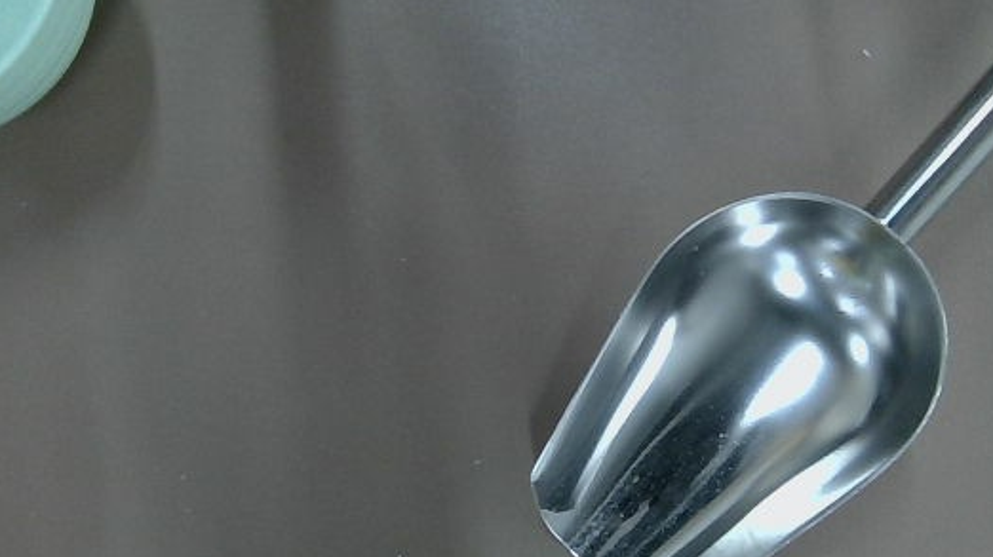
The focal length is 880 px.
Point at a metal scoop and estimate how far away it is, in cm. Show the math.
Location: (765, 371)
Edge pixels: (778, 194), (935, 399)
Size in pixels = sqrt((935 - 778)**2 + (399 - 194)**2) = 258 px
Physical size ~ 8.1 cm
Distance from the camera = focal length * physical size / size in pixels = 880 * 8.1 / 258 = 27.6 cm
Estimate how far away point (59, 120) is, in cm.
32.2
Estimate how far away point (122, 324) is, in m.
0.319
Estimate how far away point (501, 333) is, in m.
0.318
